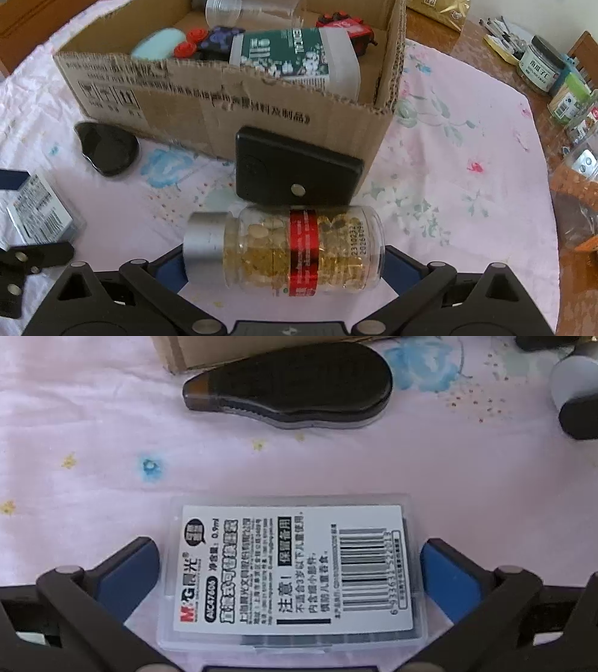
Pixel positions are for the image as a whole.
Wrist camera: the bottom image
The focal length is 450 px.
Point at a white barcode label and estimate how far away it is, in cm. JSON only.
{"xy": [291, 575], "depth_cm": 13.9}
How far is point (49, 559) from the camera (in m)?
0.149
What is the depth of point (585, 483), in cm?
16.8
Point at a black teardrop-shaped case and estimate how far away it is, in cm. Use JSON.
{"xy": [294, 394], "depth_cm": 17.3}
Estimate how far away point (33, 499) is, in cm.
16.2
